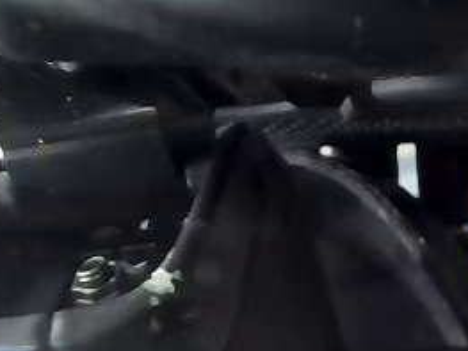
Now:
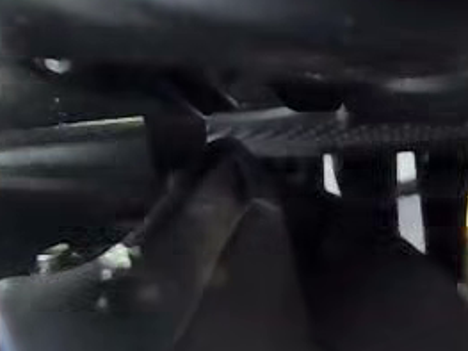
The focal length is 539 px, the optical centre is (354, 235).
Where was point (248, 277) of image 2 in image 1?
moved
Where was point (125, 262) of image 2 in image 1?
moved
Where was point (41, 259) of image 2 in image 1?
on the gripper
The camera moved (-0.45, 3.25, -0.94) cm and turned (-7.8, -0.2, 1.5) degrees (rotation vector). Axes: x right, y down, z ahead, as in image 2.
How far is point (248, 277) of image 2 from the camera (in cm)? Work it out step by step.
Same point in image 1: it moved, so can't triangulate
Depth ≈ 7.1 cm
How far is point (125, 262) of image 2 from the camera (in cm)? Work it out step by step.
Same point in image 1: it moved, so can't triangulate
Depth ≈ 5.8 cm
